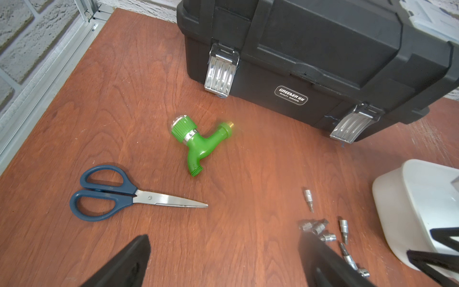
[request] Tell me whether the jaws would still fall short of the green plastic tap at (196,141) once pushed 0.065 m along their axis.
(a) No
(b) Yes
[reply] b
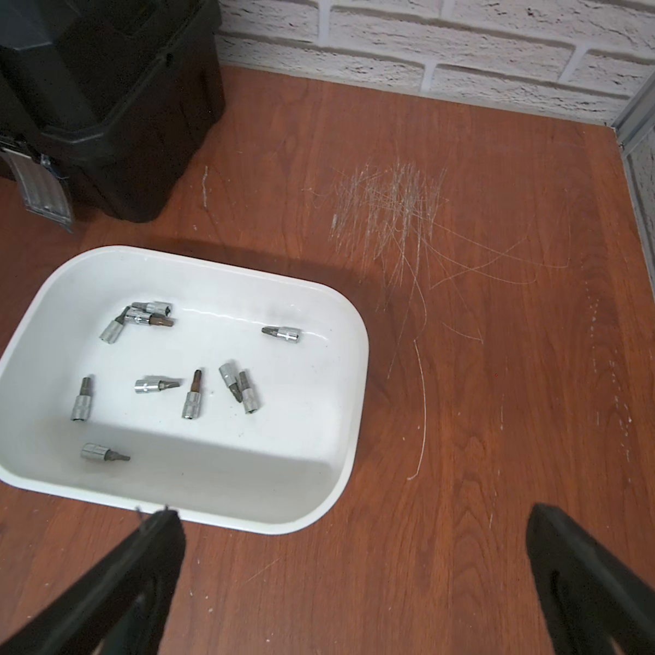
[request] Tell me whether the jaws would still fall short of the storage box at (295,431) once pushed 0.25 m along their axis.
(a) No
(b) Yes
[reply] a
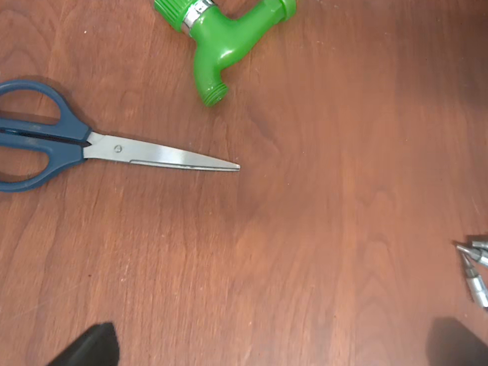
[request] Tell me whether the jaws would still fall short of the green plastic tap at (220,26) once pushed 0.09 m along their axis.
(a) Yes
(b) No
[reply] a
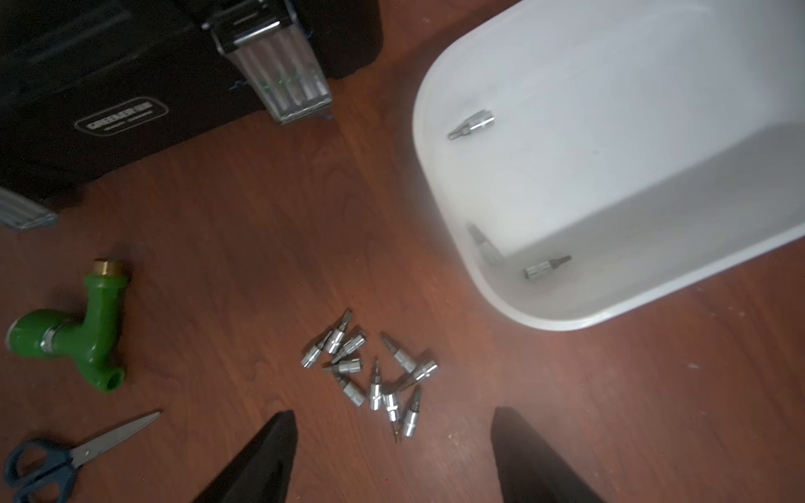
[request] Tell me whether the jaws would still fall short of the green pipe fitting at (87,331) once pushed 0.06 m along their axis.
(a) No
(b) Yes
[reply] b
